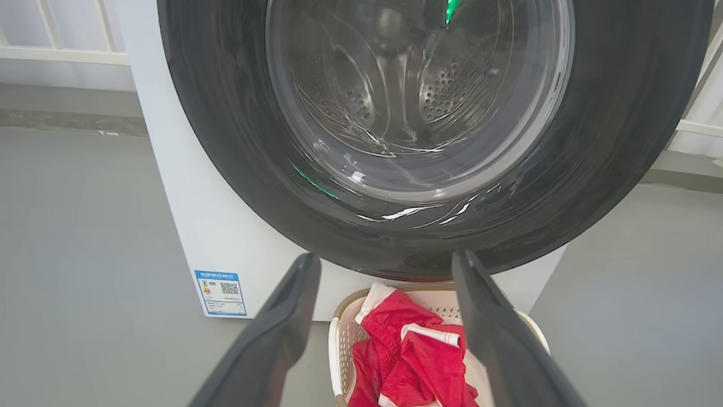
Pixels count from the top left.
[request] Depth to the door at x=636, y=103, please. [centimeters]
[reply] It's about 33.6 centimeters away.
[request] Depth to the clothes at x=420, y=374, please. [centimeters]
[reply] It's about 44.8 centimeters away.
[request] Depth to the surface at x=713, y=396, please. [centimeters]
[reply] It's about 56.4 centimeters away.
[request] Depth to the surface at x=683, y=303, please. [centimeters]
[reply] It's about 78.3 centimeters away.
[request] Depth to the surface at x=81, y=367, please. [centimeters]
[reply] It's about 49.1 centimeters away.
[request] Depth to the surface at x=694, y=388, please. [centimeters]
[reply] It's about 57.8 centimeters away.
